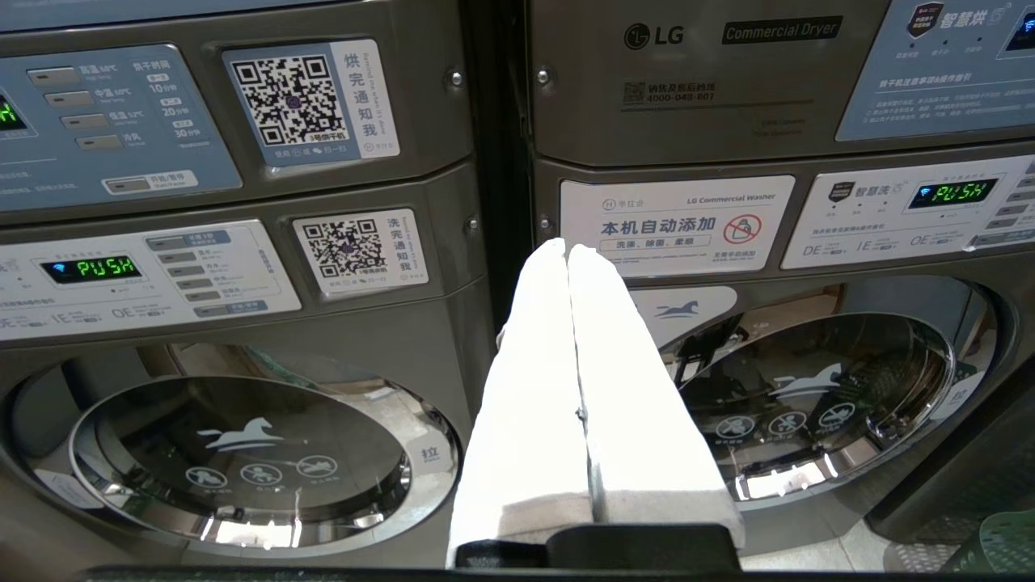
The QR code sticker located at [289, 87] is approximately 0.061 metres in width.
